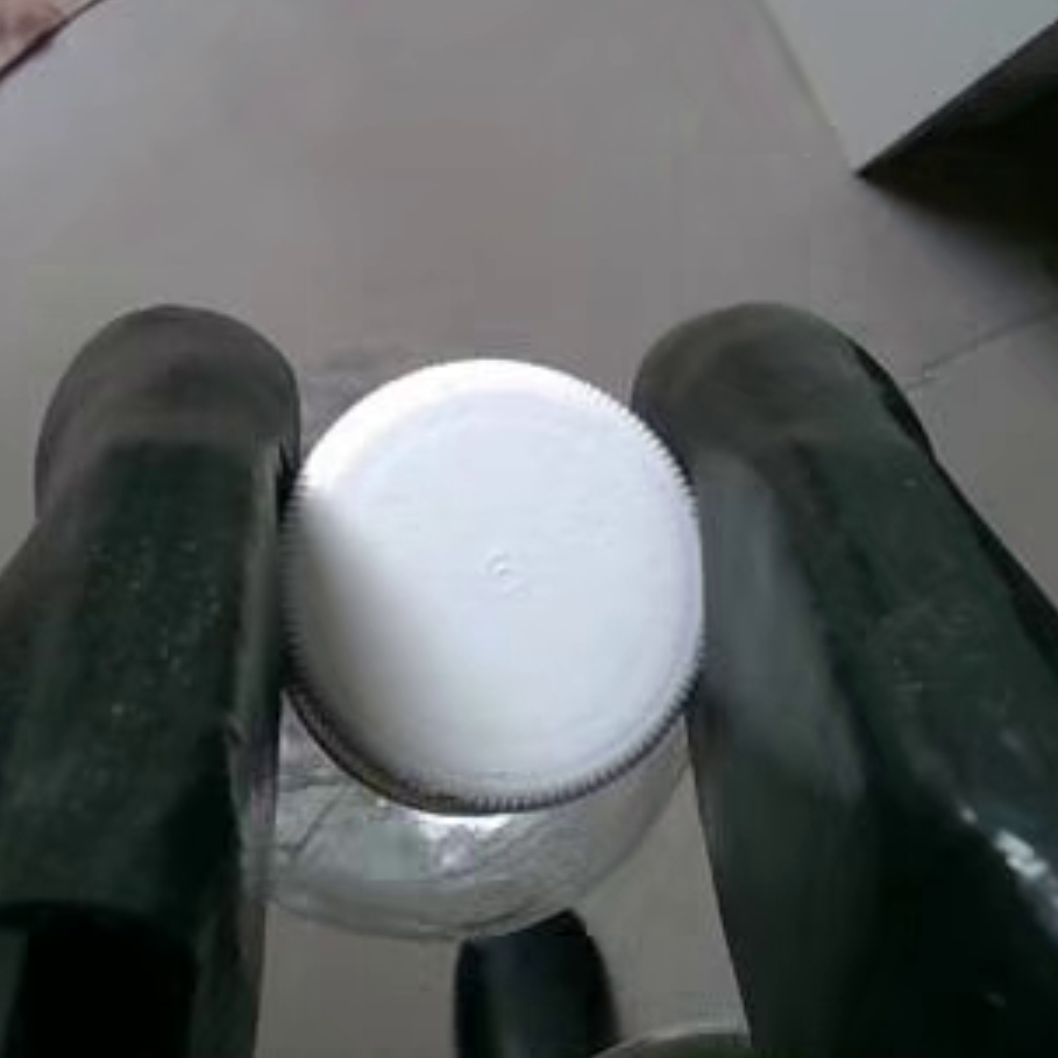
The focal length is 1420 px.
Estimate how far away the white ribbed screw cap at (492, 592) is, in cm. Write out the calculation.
True span ≈ 2.7 cm
Endpoints: (492, 361), (492, 808)
Span in the image = 808 - 361 = 447 px
Depth = focal length × true span / span in the image = 1420 × 2.7 / 447 = 8.6 cm
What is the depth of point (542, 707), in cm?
8.2
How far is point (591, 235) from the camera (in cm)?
72.6
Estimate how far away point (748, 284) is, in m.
0.724
